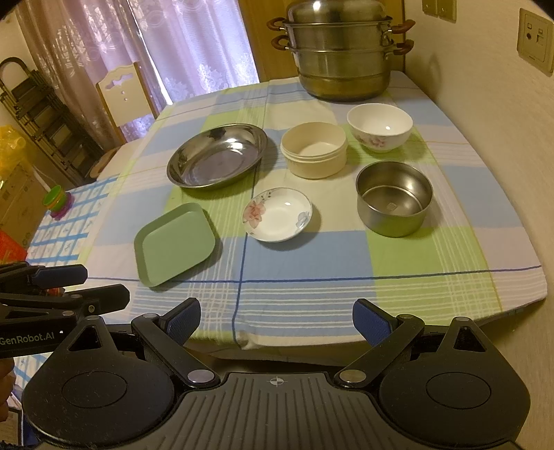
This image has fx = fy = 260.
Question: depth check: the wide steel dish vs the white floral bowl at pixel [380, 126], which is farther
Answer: The wide steel dish.

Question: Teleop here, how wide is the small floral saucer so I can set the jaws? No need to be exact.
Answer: About 0.11 m.

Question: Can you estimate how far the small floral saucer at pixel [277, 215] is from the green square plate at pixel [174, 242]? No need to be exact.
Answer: About 0.18 m.

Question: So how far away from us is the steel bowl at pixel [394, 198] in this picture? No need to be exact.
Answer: About 0.38 m.

